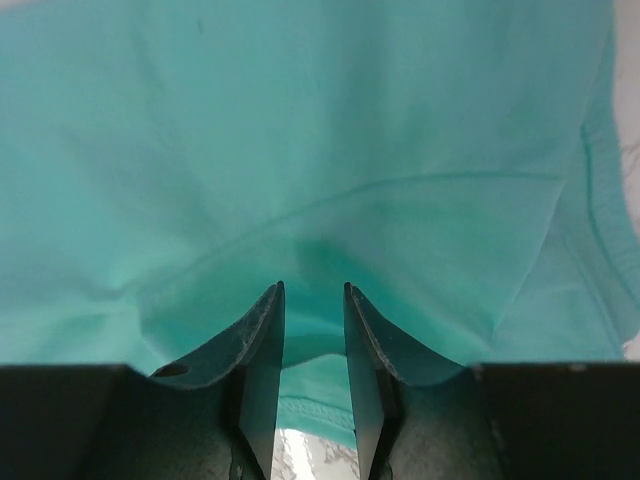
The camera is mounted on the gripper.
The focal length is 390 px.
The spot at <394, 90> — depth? The depth is 0.157 m.
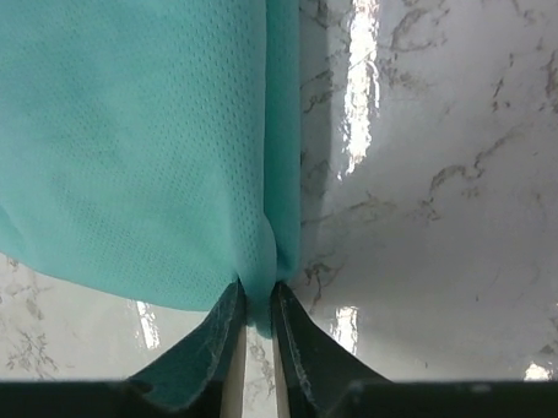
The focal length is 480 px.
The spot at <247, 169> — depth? The depth is 0.117 m.
